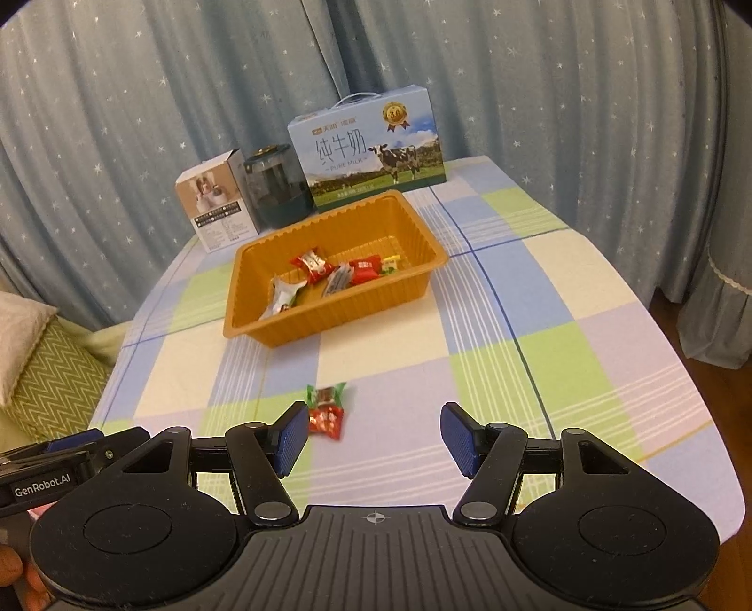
**Question:** Quick one: is the orange tray under 150 millimetres wide?
**Answer:** No.

**Question:** From the camera, how far is the orange tray? Reply in plain English.
**Answer:** The camera is 534 millimetres from the orange tray.

